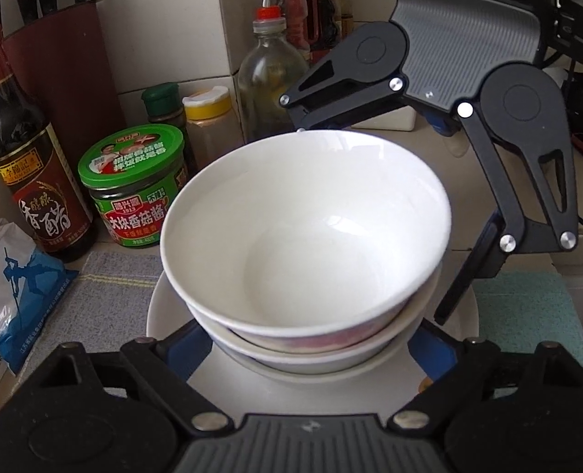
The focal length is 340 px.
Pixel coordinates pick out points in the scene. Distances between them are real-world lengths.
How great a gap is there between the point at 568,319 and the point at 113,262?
0.38 m

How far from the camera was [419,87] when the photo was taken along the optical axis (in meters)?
0.15

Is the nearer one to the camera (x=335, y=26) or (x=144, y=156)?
(x=144, y=156)

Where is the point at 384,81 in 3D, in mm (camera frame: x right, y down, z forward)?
(47, -81, 163)

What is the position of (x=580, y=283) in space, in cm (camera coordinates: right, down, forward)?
(39.1, 6.3, 34.4)

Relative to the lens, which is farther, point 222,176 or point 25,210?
point 25,210

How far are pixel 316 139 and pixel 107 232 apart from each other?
0.874ft

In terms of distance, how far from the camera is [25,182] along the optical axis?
0.767 ft

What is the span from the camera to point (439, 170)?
0.35 meters

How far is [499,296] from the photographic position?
21.2cm

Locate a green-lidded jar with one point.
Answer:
(135, 184)

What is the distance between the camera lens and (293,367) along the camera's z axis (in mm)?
102

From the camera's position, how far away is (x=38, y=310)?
8.96 inches

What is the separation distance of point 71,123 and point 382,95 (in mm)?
295

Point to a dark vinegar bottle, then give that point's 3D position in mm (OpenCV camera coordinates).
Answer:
(30, 161), at (-227, -65, 230)

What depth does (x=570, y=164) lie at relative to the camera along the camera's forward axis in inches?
4.19

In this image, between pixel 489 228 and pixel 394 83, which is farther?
pixel 394 83

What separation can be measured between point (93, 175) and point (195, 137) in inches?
4.43

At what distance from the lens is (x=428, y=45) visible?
14.6 centimetres
